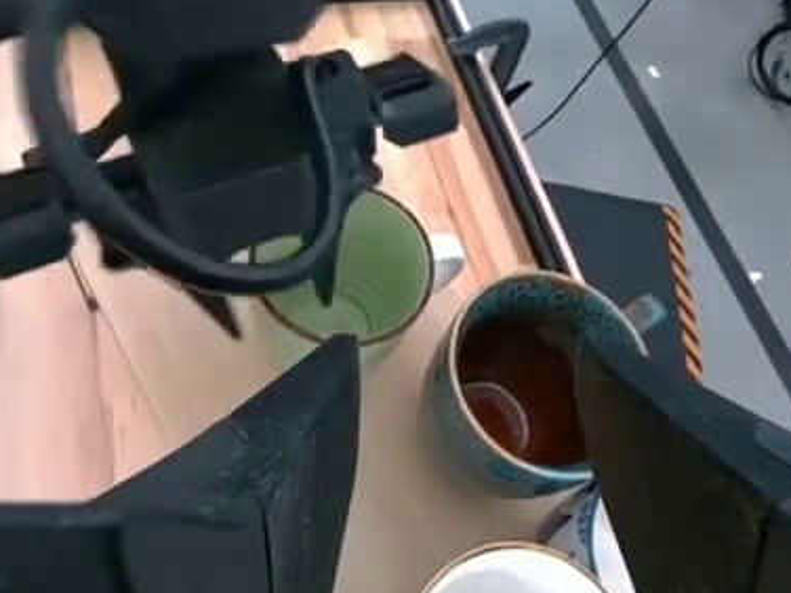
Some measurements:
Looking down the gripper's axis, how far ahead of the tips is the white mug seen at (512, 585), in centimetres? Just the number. 10.4
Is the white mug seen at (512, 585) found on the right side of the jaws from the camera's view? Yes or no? yes
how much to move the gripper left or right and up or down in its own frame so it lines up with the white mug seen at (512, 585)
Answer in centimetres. 2.9 to the right / 16.3 down
